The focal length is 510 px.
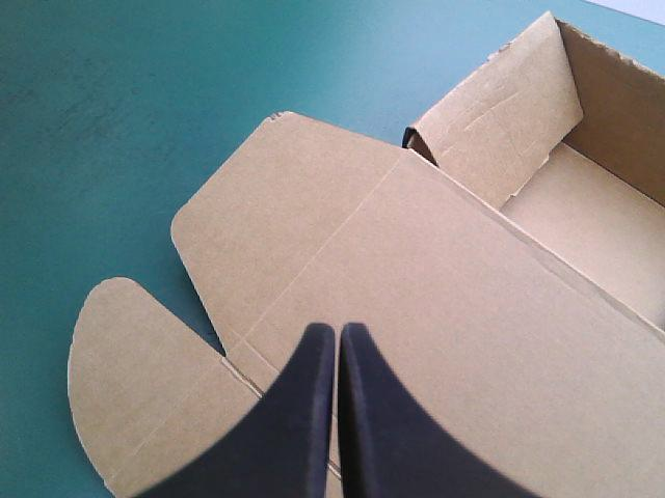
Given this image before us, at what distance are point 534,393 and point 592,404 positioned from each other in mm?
31

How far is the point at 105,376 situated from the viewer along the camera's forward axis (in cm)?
32.6

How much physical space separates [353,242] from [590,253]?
0.736ft

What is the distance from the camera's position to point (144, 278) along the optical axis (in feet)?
1.244

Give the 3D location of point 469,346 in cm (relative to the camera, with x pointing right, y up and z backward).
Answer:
(8.1, -7.2, -30.5)

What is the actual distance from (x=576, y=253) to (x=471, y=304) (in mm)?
170

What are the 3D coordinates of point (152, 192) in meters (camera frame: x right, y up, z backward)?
(-0.145, 0.026, -0.419)

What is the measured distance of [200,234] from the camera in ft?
1.167

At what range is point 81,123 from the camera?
447 mm

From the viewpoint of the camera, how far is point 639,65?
39.8 cm

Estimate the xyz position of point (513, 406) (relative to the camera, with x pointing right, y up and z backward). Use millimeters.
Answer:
(103, -102, -291)

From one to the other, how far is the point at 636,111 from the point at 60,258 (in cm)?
46.3

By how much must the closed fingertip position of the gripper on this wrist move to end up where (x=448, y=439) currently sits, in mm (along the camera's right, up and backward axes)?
(16, 1, 48)

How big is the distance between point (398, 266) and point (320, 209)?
0.215ft

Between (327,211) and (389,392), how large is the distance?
259mm

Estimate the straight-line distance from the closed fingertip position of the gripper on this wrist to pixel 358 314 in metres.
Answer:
0.199

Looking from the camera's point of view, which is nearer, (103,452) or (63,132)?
(103,452)

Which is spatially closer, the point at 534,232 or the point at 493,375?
the point at 493,375

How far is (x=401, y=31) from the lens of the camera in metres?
0.548

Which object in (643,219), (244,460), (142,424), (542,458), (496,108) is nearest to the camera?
(244,460)

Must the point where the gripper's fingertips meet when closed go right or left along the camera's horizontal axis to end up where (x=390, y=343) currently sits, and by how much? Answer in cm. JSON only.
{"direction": "right", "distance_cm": 3.4}

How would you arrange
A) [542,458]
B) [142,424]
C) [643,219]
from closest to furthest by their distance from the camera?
[542,458] → [142,424] → [643,219]

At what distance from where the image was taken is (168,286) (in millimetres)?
378

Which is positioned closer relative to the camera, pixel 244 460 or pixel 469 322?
pixel 244 460

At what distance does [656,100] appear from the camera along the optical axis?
402 mm

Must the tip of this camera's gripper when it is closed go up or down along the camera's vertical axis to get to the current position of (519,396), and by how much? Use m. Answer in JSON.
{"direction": "down", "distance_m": 0.065}

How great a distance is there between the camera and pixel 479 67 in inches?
14.88
